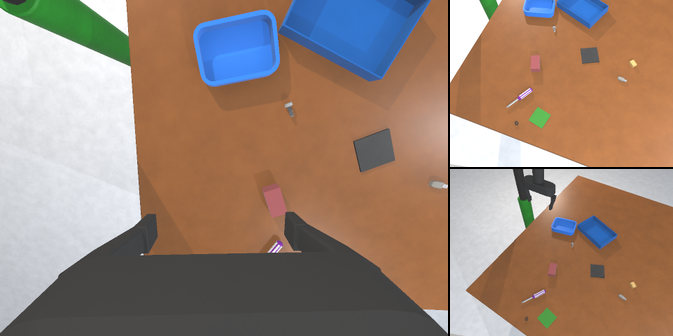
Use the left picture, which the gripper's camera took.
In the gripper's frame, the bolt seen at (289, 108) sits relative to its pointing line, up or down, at 0.101m up.
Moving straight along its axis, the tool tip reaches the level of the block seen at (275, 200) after 0.277m.
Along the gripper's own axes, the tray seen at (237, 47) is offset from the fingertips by 0.033m to the right, 0.210m up and 0.281m forward.
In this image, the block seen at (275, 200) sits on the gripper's right.
